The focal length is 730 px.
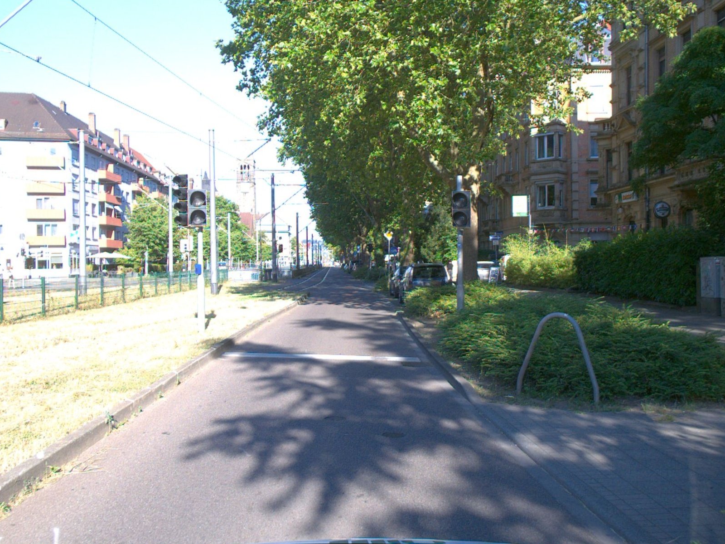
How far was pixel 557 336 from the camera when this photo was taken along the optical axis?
945 centimetres

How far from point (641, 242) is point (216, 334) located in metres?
15.1

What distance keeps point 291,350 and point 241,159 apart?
78.2ft

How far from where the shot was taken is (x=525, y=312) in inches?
427

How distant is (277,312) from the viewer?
2034cm

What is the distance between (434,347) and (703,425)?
6.10 metres

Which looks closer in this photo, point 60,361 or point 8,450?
point 8,450

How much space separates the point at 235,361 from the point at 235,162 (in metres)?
25.0

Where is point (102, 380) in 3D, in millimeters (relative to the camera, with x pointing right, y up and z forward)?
(-3055, -1208, 8545)

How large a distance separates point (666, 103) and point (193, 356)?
42.1 ft

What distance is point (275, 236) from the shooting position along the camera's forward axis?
54.7 metres

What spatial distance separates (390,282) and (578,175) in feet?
77.8

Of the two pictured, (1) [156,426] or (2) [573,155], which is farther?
(2) [573,155]

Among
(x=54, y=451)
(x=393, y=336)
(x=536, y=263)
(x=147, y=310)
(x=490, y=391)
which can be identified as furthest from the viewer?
(x=536, y=263)

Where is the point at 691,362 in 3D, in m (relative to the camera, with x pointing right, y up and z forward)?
(3.78, -1.00, 8.49)

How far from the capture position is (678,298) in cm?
2106

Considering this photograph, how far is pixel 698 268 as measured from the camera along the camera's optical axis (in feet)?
65.2

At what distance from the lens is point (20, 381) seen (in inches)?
342

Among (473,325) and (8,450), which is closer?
(8,450)

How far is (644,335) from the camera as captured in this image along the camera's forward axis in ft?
29.8

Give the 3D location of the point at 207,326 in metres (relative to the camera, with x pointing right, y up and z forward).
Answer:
(-3.28, -1.11, 15.44)

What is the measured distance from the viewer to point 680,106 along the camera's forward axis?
54.0 ft

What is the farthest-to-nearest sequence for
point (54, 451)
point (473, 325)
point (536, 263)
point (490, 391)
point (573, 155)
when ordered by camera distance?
point (573, 155)
point (536, 263)
point (473, 325)
point (490, 391)
point (54, 451)
